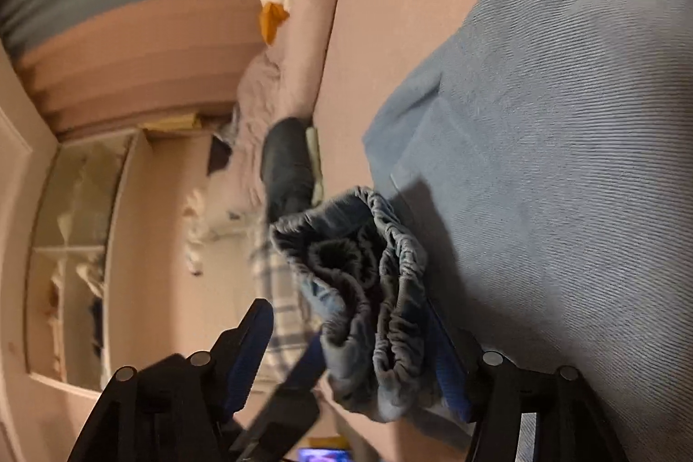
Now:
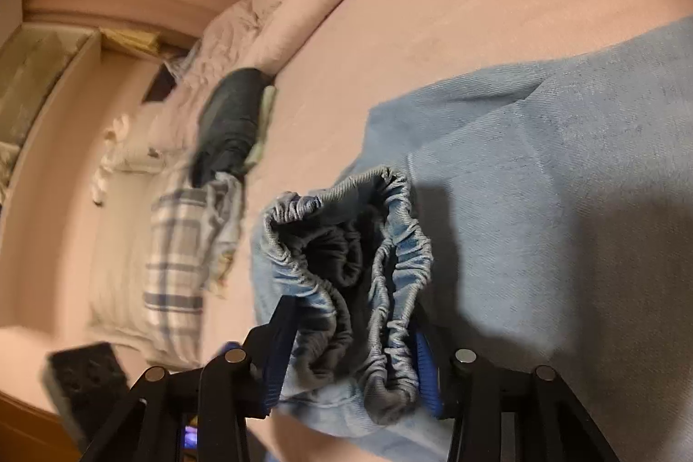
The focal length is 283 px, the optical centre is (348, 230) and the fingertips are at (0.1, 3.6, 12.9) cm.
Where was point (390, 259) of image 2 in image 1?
[395, 260]
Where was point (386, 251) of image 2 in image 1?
[389, 254]
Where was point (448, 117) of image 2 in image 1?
[407, 128]
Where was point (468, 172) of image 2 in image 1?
[430, 173]
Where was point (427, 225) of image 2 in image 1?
[422, 226]
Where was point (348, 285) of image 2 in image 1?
[368, 287]
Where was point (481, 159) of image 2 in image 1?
[434, 157]
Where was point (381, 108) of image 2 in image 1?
[370, 134]
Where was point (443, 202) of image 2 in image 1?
[425, 203]
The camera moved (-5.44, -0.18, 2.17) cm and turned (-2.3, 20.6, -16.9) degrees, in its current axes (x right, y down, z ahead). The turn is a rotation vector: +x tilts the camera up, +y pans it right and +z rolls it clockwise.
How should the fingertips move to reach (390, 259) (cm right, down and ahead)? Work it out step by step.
In image 1: (395, 260)
Lens distortion: small
Without the rotation = (395, 260) rotated by (2.3, -20.6, 16.9) degrees = (284, 246)
Parallax in x = 284 - 390 = -106 px
Pixels from centre = 284 - 348 = -64 px
Depth = (focal length × move right - pixels from centre × move ahead) / parallax = (283 × (-5.44) - (-64) × 2.17) / (-106) = (-1539.52 - (-138.88)) / (-106) = -1400.64 / (-106) = 13.2 cm
Right of the camera = (x - centre x) × depth / focal length = (390 - 348) × 13.2 / 283 = 2.0 cm
Down from the camera = (y - centre y) × depth / focal length = (259 - 230) × 13.2 / 283 = 1.4 cm
From the fingertips = (right, down, depth) - fingertips = (2.0, 1.4, 13.2) - (0.1, 3.6, 12.9) = (1.9, -2.2, 0.3) cm
Between the fingers? no
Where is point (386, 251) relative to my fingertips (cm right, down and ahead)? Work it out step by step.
In image 1: (389, 254)
Lens distortion: small
Without the rotation = (389, 254) rotated by (2.3, -20.6, 16.9) degrees = (280, 239)
Parallax in x = 280 - 386 = -106 px
Pixels from centre = 280 - 348 = -68 px
Depth = (focal length × move right - pixels from centre × move ahead) / parallax = (283 × (-5.44) - (-68) × 2.17) / (-106) = (-1539.52 - (-147.56)) / (-106) = -1391.96 / (-106) = 13.1 cm
Right of the camera = (x - centre x) × depth / focal length = (386 - 348) × 13.1 / 283 = 1.8 cm
Down from the camera = (y - centre y) × depth / focal length = (251 - 230) × 13.1 / 283 = 1.0 cm
From the fingertips = (right, down, depth) - fingertips = (1.8, 1.0, 13.1) - (0.1, 3.6, 12.9) = (1.7, -2.6, 0.2) cm
Between the fingers? no
